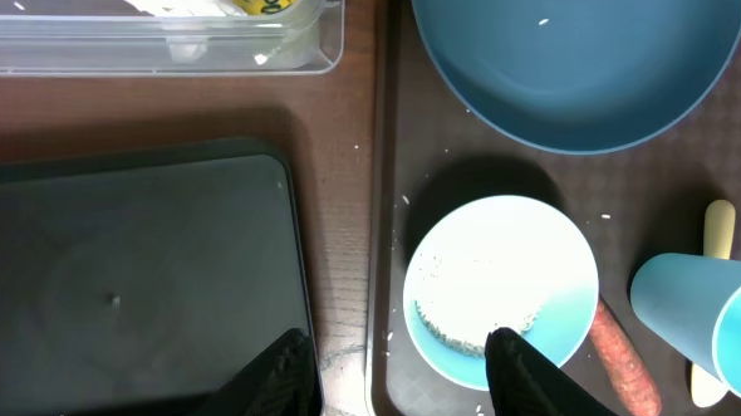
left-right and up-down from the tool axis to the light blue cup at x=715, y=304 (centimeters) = right: 17.2 and down: 7.2
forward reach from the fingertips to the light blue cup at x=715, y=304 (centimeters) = 10.2
